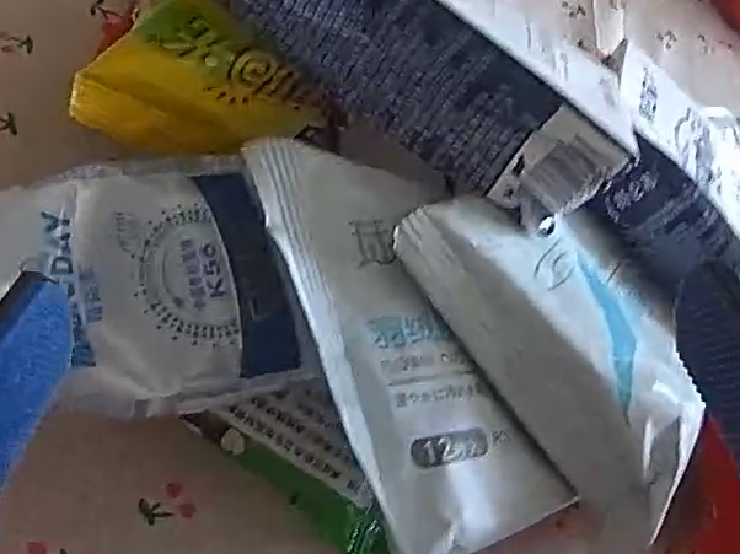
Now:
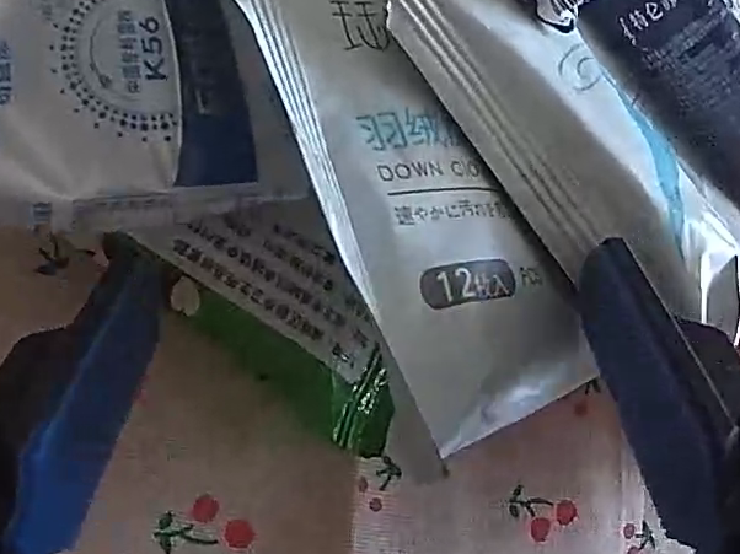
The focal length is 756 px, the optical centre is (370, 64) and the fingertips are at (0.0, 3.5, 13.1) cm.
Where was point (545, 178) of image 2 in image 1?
[517, 365]
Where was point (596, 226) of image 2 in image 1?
[558, 401]
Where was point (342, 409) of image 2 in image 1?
[355, 530]
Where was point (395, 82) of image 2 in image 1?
[398, 293]
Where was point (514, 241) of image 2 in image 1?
[490, 412]
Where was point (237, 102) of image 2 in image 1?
[282, 308]
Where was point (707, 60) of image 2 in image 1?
[679, 236]
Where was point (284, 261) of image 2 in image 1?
[312, 418]
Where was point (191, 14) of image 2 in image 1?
[240, 237]
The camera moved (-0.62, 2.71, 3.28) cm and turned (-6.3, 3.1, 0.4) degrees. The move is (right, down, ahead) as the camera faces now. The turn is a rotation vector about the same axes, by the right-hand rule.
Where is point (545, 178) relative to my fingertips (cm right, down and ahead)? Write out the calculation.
Match in image 1: (517, 365)
Lens distortion: too large to triangulate
Depth by eye ≈ 12.0 cm
Right of the camera ≈ 2.9 cm
Down from the camera ≈ 1.9 cm
From the fingertips = (right, down, depth) − fingertips = (2.9, 1.9, 12.0) − (0.0, 3.5, 13.1) = (2.9, -1.6, -1.1) cm
Between the fingers? no
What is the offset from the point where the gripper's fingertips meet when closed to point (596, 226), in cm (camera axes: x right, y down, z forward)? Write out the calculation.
Match in image 1: (558, 401)
Lens distortion: too large to triangulate
Depth by eye ≈ 12.0 cm
Right of the camera ≈ 3.8 cm
Down from the camera ≈ 2.7 cm
From the fingertips = (right, down, depth) − fingertips = (3.8, 2.7, 12.0) − (0.0, 3.5, 13.1) = (3.8, -0.8, -1.1) cm
Between the fingers? maybe
